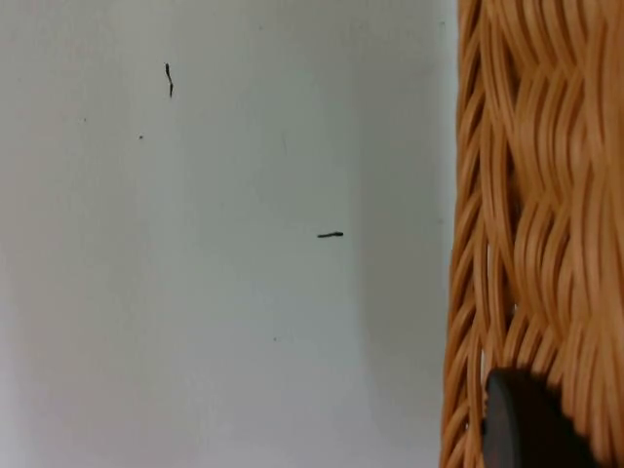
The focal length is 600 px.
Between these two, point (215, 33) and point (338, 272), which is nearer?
point (215, 33)

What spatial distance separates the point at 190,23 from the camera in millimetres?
256

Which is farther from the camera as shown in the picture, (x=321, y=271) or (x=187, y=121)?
(x=321, y=271)

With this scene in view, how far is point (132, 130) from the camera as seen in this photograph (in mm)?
249

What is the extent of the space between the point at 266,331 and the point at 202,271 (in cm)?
4.2

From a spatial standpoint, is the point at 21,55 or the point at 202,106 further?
the point at 202,106

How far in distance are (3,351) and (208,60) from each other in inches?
5.67

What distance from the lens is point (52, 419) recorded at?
0.240 metres

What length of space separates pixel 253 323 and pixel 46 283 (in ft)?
0.293

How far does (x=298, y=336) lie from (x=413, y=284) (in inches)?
2.77

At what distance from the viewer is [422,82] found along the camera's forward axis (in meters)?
0.312

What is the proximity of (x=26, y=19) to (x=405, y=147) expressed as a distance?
0.587 ft

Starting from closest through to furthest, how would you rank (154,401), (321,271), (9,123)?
(9,123) → (154,401) → (321,271)

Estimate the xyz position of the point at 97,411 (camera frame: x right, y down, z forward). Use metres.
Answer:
(-0.090, 0.069, 0.247)

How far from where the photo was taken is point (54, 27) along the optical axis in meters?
0.235

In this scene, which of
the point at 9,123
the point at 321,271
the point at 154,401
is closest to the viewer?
the point at 9,123

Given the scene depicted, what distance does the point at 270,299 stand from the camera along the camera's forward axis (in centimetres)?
27.9

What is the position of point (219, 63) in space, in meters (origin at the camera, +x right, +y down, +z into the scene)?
(-0.042, -0.079, 0.263)

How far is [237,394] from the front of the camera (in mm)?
274

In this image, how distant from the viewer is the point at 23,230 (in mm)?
232

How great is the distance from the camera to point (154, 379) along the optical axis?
25.7 cm

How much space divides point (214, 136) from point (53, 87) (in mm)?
66

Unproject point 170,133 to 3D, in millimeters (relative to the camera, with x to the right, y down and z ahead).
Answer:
(-62, -48, 256)
